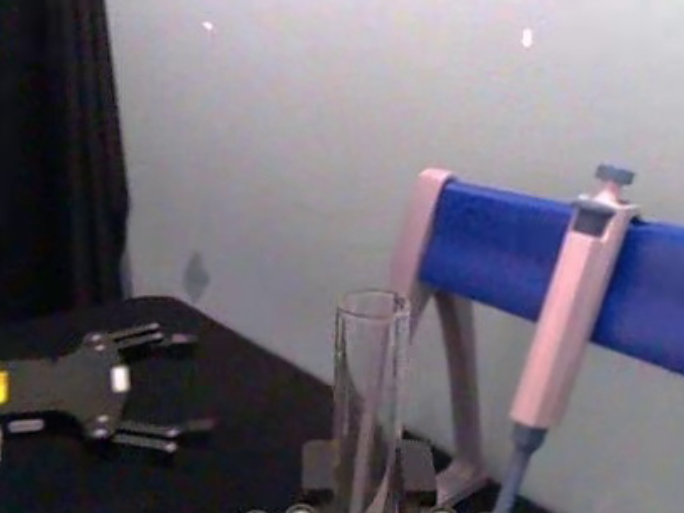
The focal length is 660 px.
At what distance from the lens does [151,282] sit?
1010mm

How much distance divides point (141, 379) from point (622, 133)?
536 millimetres

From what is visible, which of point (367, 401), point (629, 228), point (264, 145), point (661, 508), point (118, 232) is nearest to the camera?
point (367, 401)

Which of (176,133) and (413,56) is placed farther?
(176,133)

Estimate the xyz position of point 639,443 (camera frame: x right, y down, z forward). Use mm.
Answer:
(211, 133, 469)

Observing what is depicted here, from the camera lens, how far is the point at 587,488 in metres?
0.51

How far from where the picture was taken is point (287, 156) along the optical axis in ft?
2.34

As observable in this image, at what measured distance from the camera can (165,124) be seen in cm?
89.8

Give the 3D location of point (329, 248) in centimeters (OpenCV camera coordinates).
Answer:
(-1.3, -0.8, 69.2)

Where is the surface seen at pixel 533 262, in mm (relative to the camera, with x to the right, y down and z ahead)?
(108, 3, 374)

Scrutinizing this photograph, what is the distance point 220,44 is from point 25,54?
357 mm

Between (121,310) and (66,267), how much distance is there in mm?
199

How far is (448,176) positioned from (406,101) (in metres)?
0.17

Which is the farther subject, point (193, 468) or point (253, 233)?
point (253, 233)

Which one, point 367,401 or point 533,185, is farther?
point 533,185

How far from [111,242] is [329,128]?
519mm

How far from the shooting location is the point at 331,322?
27.91 inches

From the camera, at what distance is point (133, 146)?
0.97m

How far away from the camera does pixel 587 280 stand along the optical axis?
32.3 cm

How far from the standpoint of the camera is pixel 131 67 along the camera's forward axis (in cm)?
93.6

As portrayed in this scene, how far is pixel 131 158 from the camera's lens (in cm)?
98.7

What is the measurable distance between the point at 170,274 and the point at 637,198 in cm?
69.2

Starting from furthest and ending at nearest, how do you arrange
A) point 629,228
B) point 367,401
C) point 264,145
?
point 264,145 → point 629,228 → point 367,401
